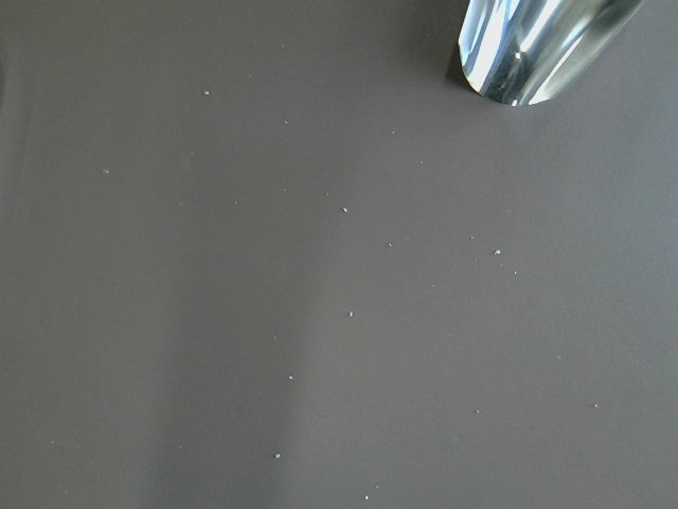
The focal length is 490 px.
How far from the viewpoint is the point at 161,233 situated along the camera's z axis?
1.083 ft

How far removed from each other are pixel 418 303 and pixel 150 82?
229 millimetres

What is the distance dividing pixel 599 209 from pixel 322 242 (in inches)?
7.07

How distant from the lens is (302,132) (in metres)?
0.320

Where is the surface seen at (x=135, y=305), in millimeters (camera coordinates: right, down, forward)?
(-140, 36, 335)

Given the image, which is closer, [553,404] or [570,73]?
[570,73]

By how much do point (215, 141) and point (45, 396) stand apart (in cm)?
21.6

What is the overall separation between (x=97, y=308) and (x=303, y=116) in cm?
19.2

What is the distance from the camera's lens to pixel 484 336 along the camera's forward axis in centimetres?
32.5

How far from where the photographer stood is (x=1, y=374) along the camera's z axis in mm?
344

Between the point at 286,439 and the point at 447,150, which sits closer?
the point at 447,150

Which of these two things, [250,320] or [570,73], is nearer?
[570,73]

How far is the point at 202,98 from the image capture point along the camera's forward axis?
321 mm

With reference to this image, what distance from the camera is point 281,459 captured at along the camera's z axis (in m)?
0.339

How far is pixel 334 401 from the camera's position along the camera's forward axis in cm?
33.4

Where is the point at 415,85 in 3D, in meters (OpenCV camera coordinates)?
(0.048, -0.107, 0.314)

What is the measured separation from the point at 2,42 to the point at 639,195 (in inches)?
16.92

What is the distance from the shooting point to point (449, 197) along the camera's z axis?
0.319 meters

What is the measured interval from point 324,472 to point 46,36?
348mm

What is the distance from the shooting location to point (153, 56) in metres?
0.321

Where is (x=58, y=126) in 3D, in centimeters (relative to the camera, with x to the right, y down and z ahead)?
(-18.9, -8.5, 32.8)
